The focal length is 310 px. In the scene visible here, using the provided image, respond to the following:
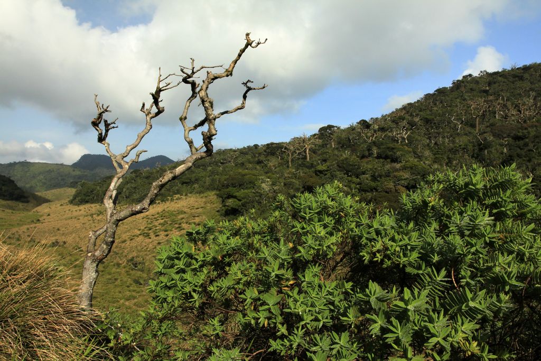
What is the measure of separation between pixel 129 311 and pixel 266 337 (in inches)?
532

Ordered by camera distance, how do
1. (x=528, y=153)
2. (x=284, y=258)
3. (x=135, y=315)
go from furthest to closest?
(x=528, y=153)
(x=135, y=315)
(x=284, y=258)

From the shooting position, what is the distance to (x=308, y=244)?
3873 millimetres

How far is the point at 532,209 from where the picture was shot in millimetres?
4023

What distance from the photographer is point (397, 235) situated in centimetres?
347

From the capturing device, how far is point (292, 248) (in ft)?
14.3

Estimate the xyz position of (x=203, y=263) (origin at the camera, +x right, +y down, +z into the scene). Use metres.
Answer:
(-0.93, 1.15, 4.30)

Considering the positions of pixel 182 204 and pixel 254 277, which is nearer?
pixel 254 277

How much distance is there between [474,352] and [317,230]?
1986 millimetres

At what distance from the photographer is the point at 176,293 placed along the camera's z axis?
12.9 ft

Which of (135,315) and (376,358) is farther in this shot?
(135,315)

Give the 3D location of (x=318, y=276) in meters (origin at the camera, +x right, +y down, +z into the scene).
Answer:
(0.57, 1.14, 3.68)

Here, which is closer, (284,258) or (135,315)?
(284,258)

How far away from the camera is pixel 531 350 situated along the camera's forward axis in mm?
2828

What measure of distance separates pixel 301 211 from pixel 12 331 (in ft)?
11.8

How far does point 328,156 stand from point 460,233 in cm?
4332

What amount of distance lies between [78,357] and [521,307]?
4.43m

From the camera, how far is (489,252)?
345cm

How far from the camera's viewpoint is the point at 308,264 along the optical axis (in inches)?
155

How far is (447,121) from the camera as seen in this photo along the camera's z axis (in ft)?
176

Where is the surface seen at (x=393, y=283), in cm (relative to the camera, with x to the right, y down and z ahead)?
(154, 128, 388)

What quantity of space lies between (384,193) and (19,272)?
1049 inches

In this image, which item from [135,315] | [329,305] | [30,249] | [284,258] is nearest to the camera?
[329,305]
